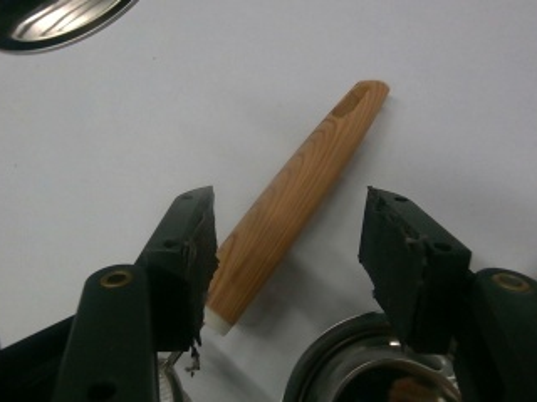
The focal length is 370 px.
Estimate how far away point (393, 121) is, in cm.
16.2
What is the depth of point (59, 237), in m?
0.171
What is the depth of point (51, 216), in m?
0.177
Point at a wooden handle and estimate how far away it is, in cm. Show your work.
Position in the image: (254, 247)
Edge pixels: (269, 184), (311, 214)
Size in pixels = sqrt((311 - 269)^2 + (214 - 184)^2) = 52 px
Physical size: about 1.9 cm
Distance from the camera = focal length * physical size / size in pixels = 370 * 1.9 / 52 = 13.5 cm
